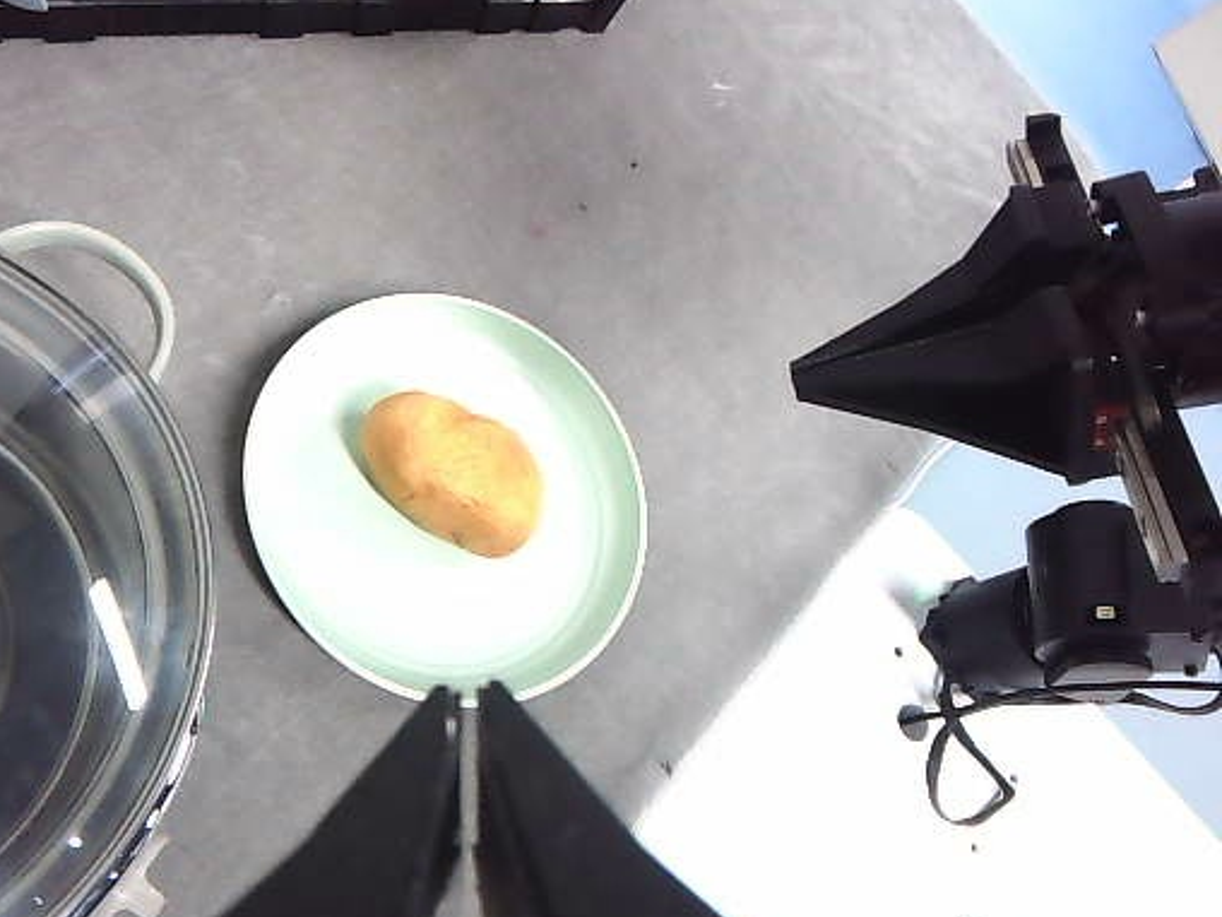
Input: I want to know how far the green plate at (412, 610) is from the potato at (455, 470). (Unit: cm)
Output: 7.3 cm
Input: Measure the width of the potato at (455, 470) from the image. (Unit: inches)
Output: 2.2 in
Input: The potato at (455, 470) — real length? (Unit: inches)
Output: 3.6 in
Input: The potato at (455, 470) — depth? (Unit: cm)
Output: 49.1 cm
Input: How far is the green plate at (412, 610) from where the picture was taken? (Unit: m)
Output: 0.514 m
